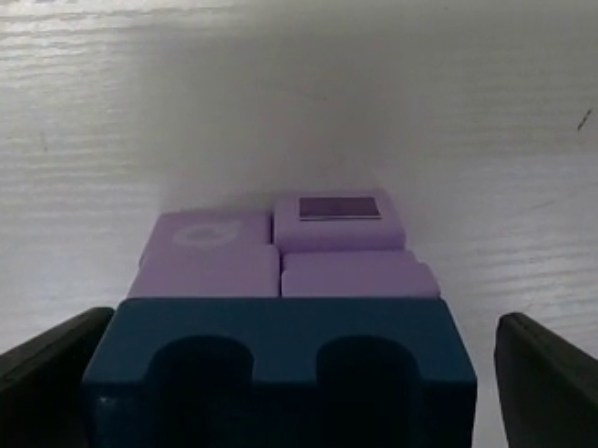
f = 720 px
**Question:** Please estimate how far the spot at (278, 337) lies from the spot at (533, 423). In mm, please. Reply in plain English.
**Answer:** The estimated distance from the spot at (533, 423) to the spot at (278, 337) is 47 millimeters.

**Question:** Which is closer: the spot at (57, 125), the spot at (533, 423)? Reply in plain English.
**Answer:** Measured from the camera, the closer of the spot at (57, 125) and the spot at (533, 423) is the spot at (533, 423).

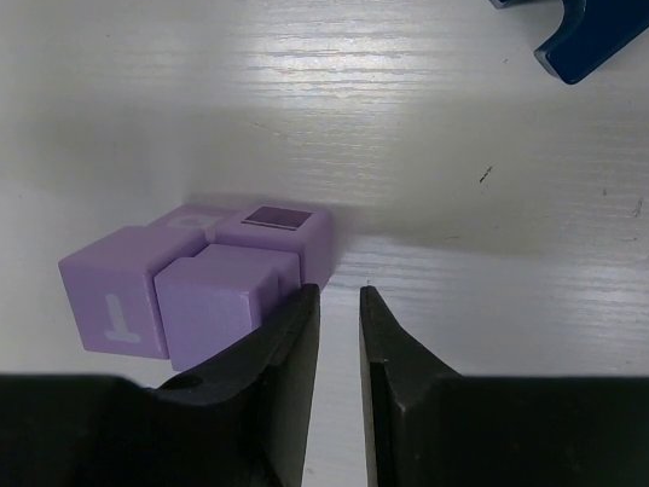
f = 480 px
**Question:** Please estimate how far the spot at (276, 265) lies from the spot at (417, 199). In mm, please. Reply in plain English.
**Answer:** The estimated distance from the spot at (417, 199) to the spot at (276, 265) is 56 millimeters.

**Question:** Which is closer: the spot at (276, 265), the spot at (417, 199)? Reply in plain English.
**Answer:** Measured from the camera, the closer of the spot at (276, 265) and the spot at (417, 199) is the spot at (276, 265).

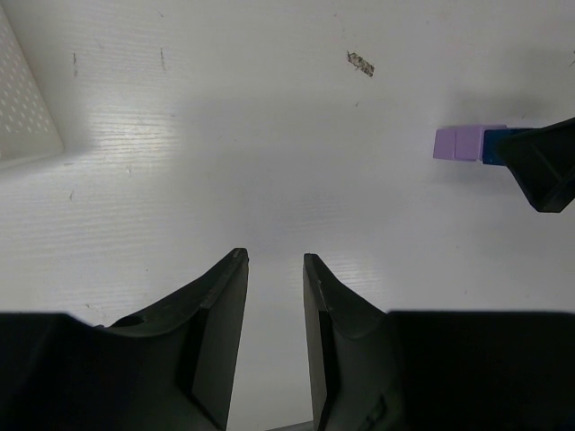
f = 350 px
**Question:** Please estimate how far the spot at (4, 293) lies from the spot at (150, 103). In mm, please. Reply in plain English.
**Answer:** The estimated distance from the spot at (150, 103) to the spot at (4, 293) is 197 millimeters.

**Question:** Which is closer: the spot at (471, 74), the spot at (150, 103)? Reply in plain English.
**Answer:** Measured from the camera, the closer of the spot at (471, 74) and the spot at (150, 103) is the spot at (150, 103).

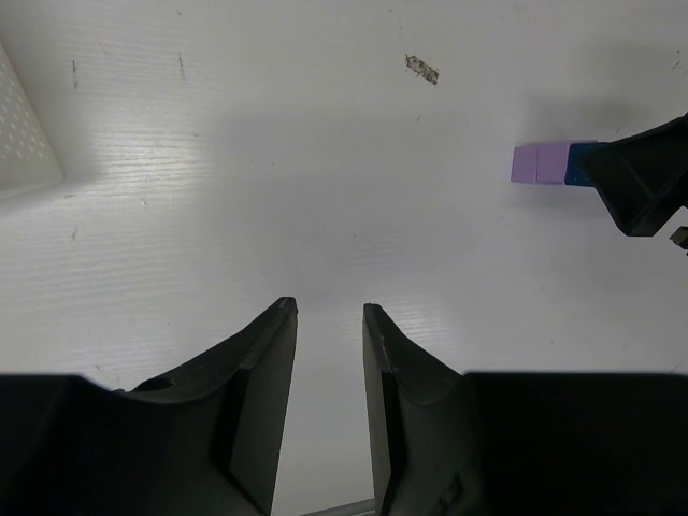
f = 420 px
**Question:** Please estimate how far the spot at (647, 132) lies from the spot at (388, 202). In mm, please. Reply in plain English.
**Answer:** The estimated distance from the spot at (388, 202) to the spot at (647, 132) is 173 millimeters.

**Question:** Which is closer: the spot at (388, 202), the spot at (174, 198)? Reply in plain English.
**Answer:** Measured from the camera, the closer of the spot at (388, 202) and the spot at (174, 198) is the spot at (174, 198).

